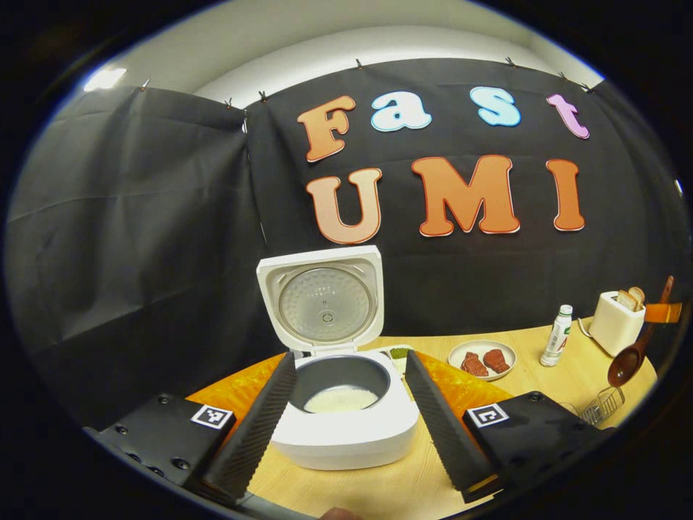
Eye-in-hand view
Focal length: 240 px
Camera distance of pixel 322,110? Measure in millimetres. I'd say 838 mm.
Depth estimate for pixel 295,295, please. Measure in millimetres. It's roughly 447 mm from the lens.
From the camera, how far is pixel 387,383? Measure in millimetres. Maybe 359 mm.
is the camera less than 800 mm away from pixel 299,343 Yes.
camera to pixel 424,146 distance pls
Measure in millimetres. Pixel 424,146 sits about 689 mm away.
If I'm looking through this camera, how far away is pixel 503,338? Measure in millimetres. Close to 622 mm.
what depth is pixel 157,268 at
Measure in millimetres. It's about 555 mm away.
